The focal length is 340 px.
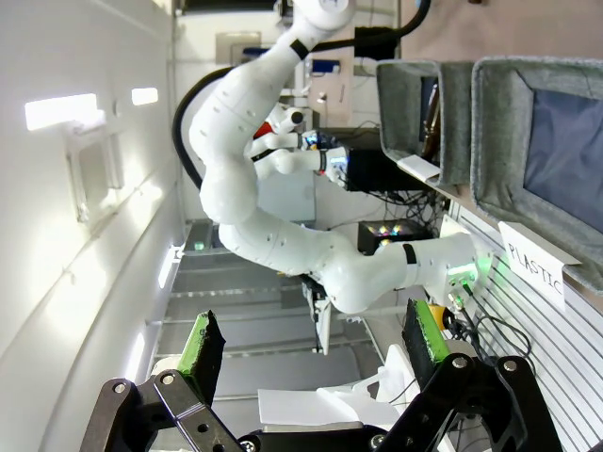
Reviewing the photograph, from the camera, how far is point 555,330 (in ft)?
1.687

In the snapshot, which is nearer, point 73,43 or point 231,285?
point 73,43

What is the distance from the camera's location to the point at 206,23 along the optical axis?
15.530ft

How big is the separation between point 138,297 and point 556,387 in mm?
3393

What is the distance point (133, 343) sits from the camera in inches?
111.48

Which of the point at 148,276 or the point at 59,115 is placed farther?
the point at 148,276

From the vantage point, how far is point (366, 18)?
2243mm

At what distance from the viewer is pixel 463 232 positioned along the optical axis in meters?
0.819

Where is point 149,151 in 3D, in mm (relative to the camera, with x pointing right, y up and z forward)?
(-1797, 957, 3693)

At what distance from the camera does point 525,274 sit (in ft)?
1.317

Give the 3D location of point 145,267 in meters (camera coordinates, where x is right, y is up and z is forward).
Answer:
(-1.665, -0.378, 3.385)

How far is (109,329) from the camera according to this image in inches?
94.34

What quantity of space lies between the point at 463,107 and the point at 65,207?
231.8 centimetres

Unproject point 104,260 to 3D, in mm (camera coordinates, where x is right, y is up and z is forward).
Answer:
(-1593, -225, 2442)

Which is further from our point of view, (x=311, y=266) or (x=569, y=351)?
(x=311, y=266)

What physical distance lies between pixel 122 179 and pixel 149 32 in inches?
84.11

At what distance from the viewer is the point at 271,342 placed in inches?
139.05

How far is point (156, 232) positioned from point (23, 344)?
262.4 cm

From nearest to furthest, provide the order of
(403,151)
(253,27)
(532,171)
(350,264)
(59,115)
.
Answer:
(532,171)
(350,264)
(403,151)
(59,115)
(253,27)

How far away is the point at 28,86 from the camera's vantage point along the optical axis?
4.634 feet

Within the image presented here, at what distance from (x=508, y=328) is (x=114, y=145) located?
10.311 feet

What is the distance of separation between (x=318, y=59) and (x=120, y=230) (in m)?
2.270

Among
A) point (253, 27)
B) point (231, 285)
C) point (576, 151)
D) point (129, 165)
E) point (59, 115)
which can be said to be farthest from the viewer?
point (253, 27)
